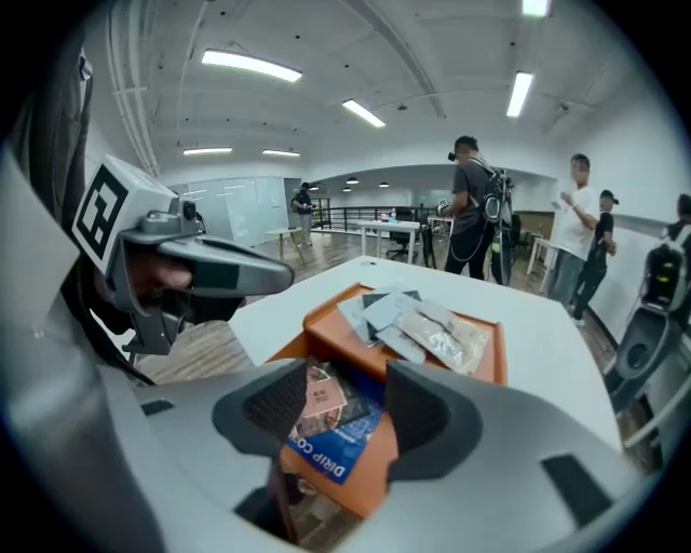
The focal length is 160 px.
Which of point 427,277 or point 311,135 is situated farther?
point 311,135

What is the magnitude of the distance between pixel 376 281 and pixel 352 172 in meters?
5.203

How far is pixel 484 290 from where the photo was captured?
41.1cm

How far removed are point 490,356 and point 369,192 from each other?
19.013 ft

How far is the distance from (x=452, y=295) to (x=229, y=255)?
48.2cm

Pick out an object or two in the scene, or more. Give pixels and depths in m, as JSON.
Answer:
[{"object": "pink packet", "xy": [322, 396], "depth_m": 0.165}]

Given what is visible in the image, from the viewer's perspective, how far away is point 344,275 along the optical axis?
1.800ft

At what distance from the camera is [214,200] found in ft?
12.357

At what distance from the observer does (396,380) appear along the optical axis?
79mm

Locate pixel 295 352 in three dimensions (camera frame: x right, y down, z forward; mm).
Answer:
(-69, 96, 203)

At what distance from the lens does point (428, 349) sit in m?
0.148

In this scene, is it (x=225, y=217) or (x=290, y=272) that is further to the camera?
(x=225, y=217)

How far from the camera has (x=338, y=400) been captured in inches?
6.38

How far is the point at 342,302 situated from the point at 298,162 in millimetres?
6993

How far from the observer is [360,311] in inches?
9.00

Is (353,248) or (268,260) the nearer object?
(268,260)

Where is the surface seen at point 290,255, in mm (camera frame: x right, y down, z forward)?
(-1291, -576, 3624)

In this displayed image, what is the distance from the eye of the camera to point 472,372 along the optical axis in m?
0.118
